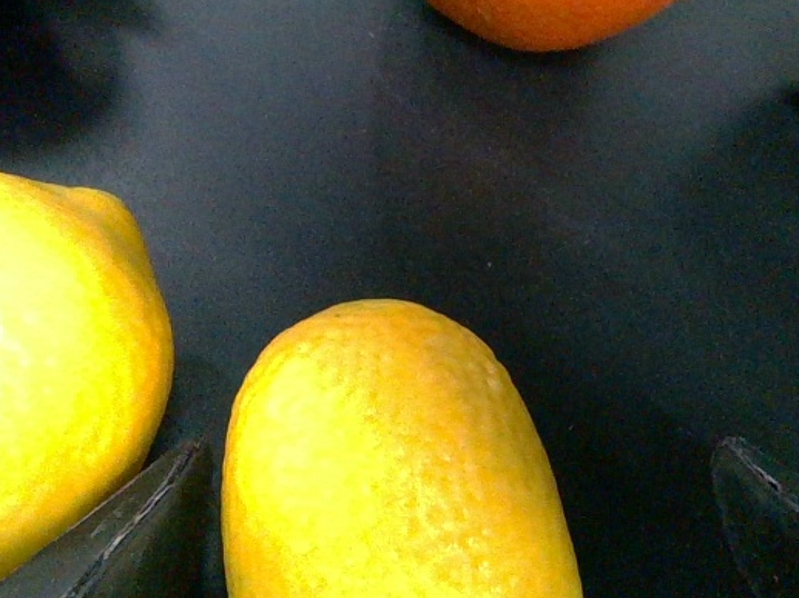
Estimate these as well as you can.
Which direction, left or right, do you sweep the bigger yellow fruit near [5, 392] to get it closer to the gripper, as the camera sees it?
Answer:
right
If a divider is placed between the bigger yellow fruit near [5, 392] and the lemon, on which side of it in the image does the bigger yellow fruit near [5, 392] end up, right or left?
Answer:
left
